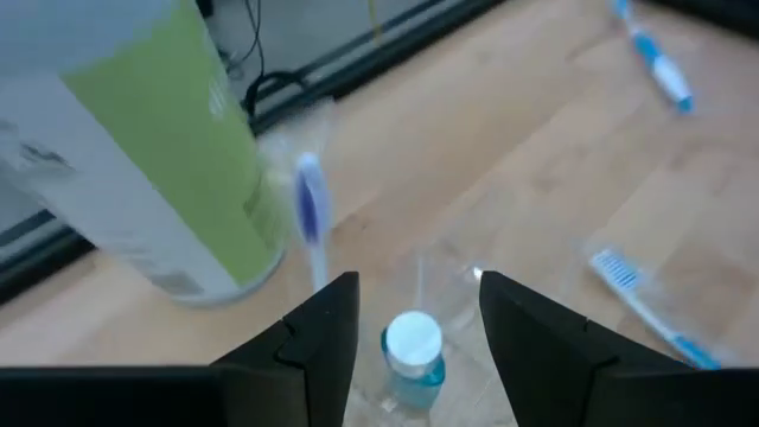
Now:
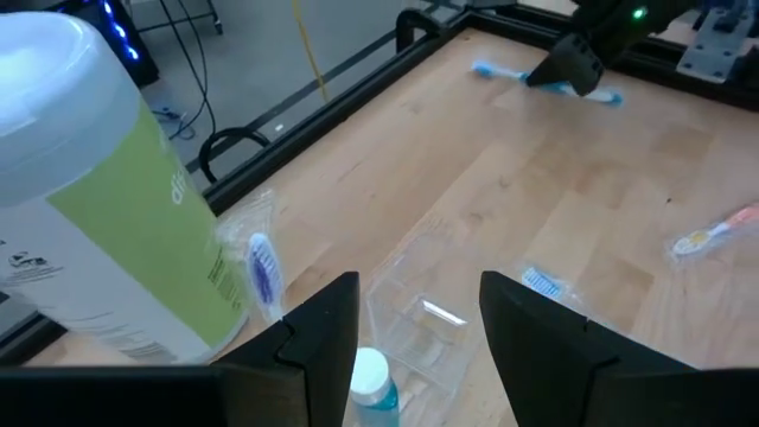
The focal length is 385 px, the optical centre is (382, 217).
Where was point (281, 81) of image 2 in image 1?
[335, 27]
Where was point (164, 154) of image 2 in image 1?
[205, 54]
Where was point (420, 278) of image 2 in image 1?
[474, 242]
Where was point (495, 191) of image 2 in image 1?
[571, 157]
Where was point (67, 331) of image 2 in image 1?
[93, 247]
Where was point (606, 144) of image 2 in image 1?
[714, 117]
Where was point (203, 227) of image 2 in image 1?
[243, 150]
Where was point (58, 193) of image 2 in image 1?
[74, 73]
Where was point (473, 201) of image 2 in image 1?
[545, 165]
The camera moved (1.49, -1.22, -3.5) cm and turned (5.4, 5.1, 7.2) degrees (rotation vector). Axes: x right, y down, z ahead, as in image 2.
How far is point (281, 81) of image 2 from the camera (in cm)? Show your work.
Same point in image 1: (335, 27)
Lens distortion: small
Without the rotation = (335, 27) rotated by (-5.4, -5.1, -7.2) degrees = (282, 77)
Disparity in y = 77 - 81 = -4 px, too small to triangulate
Depth: about 212.5 cm
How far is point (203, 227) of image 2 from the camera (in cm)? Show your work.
Same point in image 1: (243, 150)
Lens distortion: small
Without the rotation = (243, 150) rotated by (-5.4, -5.1, -7.2) degrees = (199, 206)
Disparity in y = 206 - 227 = -21 px
Pixels from centre = 206 - 217 = -11 px
Depth = (focal length * move down - pixels from centre * move ahead) / disparity = (385 * (-1.22) - (-11) * (-3.5)) / (-21) = (-469.7 - 38.5) / (-21) = -508.2 / (-21) = 24.2 cm
